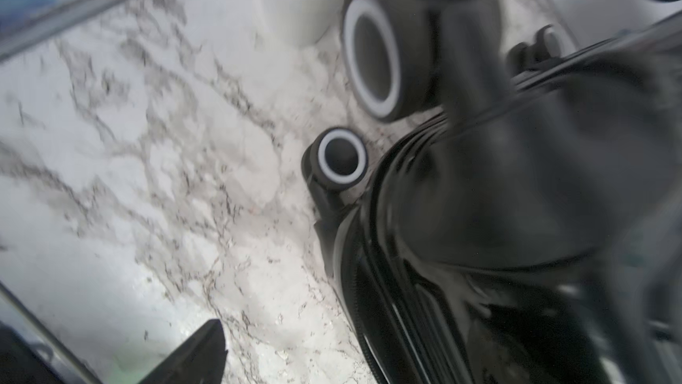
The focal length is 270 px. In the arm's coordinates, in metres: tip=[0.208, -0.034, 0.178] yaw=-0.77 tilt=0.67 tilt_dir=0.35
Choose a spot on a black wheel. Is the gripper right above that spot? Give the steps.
Black wheel: pixel (338, 159)
Where the gripper would land: (283, 256)
Error right in the image ≈ 0.036 m
Error up in the image ≈ 0.081 m
Image right, in the arm's axes = (cos(yaw), sin(yaw)) = (cos(-0.77), sin(-0.77)) = (0.718, -0.696)
Image up, in the arm's axes = (-sin(yaw), cos(yaw)) = (0.696, 0.718)
Move = error right × image right + error up × image up = 0.036 × (0.718, -0.696) + 0.081 × (0.696, 0.718) = (0.082, 0.033) m
Target = tip + move = (0.208, -0.034) + (0.082, 0.033) = (0.290, -0.001) m
Distance to move = √(0.082² + 0.033²) = 0.088 m
Lined up (within 0.02 m)? 0.088 ≥ 0.02, so no
